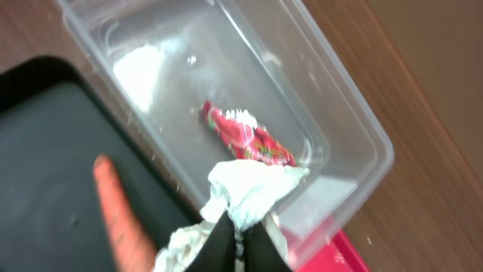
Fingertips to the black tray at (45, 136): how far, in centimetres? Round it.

Close to 25 cm.

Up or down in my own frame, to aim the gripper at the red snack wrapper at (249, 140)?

The gripper should go down.

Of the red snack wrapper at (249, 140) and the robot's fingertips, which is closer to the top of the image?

The red snack wrapper at (249, 140) is nearer the top of the image than the robot's fingertips.

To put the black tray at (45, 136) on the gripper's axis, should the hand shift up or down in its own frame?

Go down.

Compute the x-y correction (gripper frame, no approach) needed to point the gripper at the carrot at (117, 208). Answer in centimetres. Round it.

Shift 12 cm left and 10 cm down.

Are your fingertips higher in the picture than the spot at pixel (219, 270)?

Yes.

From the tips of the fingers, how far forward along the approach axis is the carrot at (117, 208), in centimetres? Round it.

12 cm or so.

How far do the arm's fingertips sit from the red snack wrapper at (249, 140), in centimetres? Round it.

I'd put it at 18 cm.

